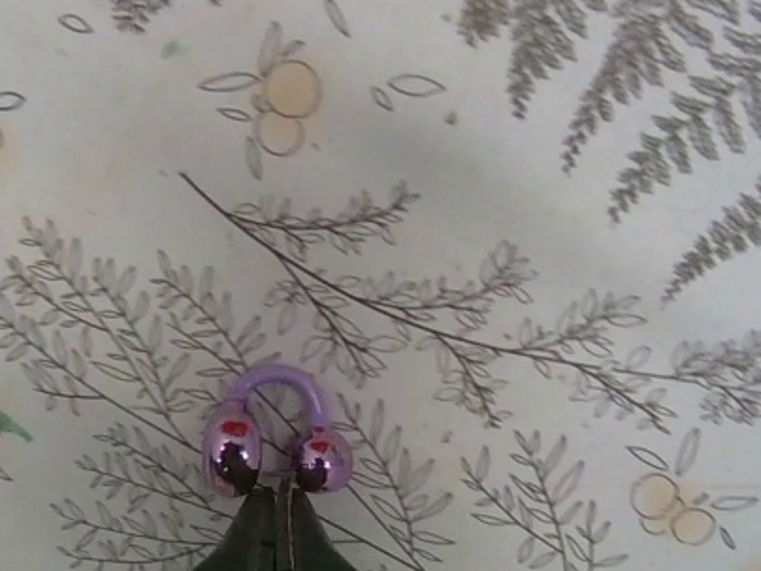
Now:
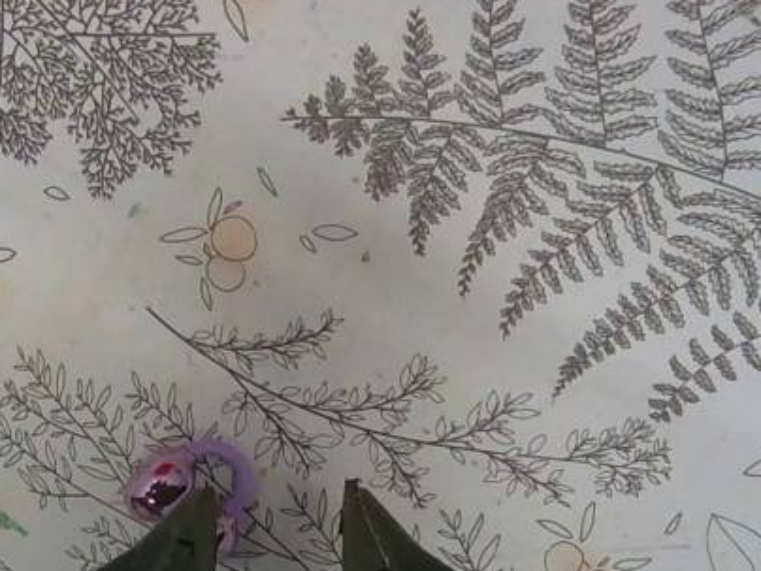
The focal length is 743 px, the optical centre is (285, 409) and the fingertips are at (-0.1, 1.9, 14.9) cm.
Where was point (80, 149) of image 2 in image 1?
out of view
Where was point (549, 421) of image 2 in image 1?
[655, 330]
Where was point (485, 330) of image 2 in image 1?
[589, 216]
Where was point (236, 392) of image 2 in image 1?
[283, 281]
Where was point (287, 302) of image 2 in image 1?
[352, 172]
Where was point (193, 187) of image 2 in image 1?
[244, 21]
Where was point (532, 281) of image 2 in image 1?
[653, 157]
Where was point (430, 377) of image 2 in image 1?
[517, 272]
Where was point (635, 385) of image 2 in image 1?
out of view
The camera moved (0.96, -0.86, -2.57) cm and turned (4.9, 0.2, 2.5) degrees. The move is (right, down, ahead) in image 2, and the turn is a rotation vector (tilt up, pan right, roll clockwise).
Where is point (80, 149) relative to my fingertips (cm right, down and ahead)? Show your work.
Match in image 1: out of view, so can't triangulate
Estimated depth ≈ 16.1 cm
Right of the camera = (x - centre x) × depth / focal length = (80 - 285) × 16.1 / 743 = -4.4 cm
Down from the camera = (y - centre y) × depth / focal length = (149 - 409) × 16.1 / 743 = -5.6 cm
From the fingertips = (right, down, depth) - fingertips = (-4.4, -5.6, 16.1) - (-0.1, 1.9, 14.9) = (-4.3, -7.5, 1.2) cm
Would the fingertips close on that exact spot? no
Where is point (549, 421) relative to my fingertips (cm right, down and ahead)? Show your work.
Match in image 1: (655, 330)
Lens distortion: small
Without the rotation = (655, 330) rotated by (-4.9, -0.2, -2.5) degrees = (647, 378)
Parallax in x = 647 - 549 = 98 px
Pixels from centre = 647 - 285 = 362 px
Depth = (focal length × move right - pixels from centre × move ahead) / parallax = (743 × 0.96 - 362 × (-2.57)) / 98 = (713.28 - (-930.34)) / 98 = 1643.62 / 98 = 16.8 cm
Right of the camera = (x - centre x) × depth / focal length = (549 - 285) × 16.8 / 743 = 6.0 cm
Down from the camera = (y - centre y) × depth / focal length = (421 - 409) × 16.8 / 743 = 0.3 cm
From the fingertips = (right, down, depth) - fingertips = (6.0, 0.3, 16.8) - (-0.1, 1.9, 14.9) = (6.1, -1.6, 1.9) cm
Would the fingertips close on that exact spot? no
